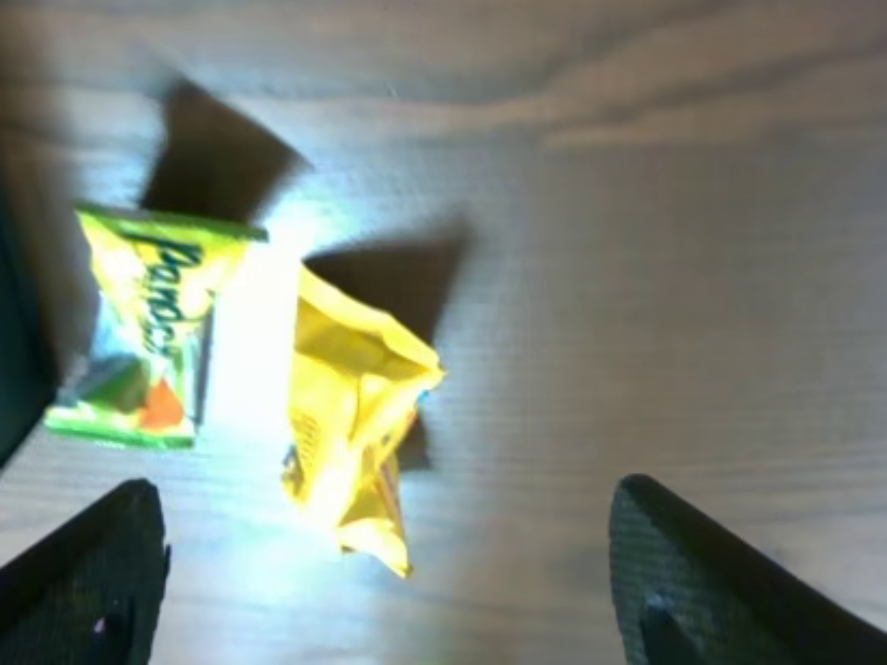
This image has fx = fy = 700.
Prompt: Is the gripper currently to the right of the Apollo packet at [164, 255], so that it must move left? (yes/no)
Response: Yes

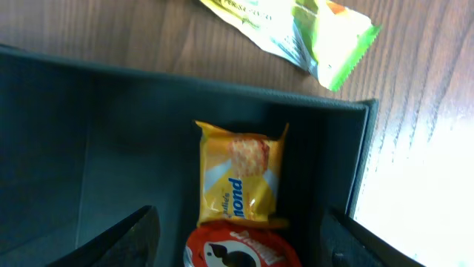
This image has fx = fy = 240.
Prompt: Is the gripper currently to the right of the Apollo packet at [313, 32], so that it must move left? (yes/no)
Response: No

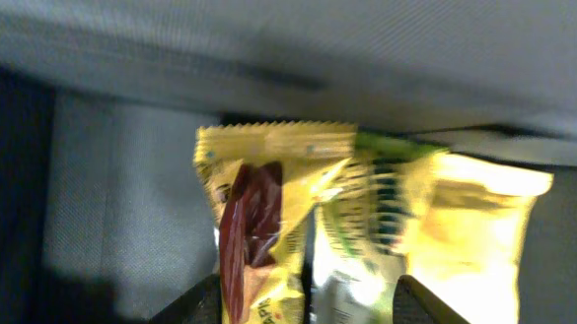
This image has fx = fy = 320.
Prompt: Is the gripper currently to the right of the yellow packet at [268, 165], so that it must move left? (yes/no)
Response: Yes

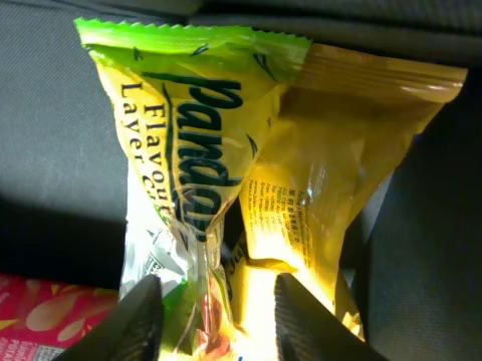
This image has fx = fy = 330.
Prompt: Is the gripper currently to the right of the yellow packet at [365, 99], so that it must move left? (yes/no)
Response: No

